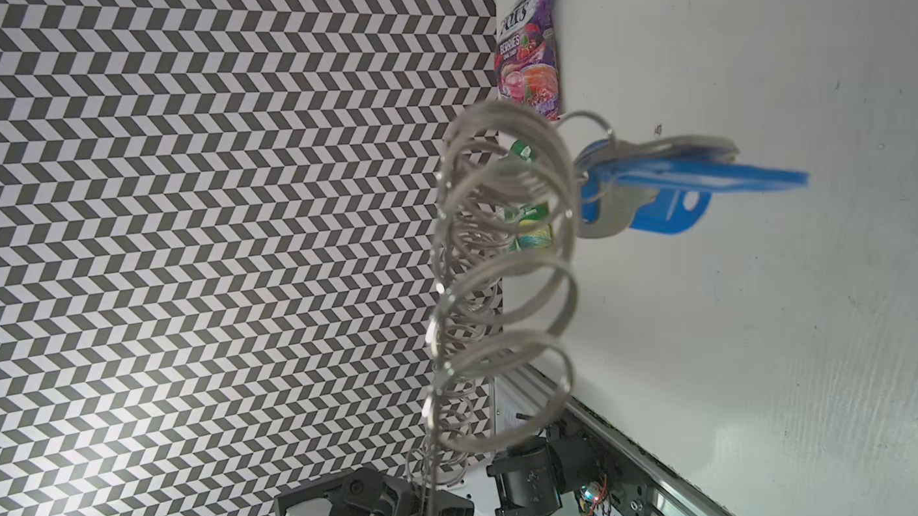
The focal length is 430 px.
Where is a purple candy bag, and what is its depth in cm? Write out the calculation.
Location: (527, 73)
Opposite edges: (496, 49), (554, 45)
Apparent size = sqrt((554 - 496)^2 + (49 - 45)^2) = 58 px
Physical size ≈ 7.3 cm
Distance from the camera = focal length * physical size / apparent size = 430 * 7.3 / 58 = 54.1 cm
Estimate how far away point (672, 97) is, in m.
0.382
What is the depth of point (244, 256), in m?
0.643
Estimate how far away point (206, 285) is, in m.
0.636
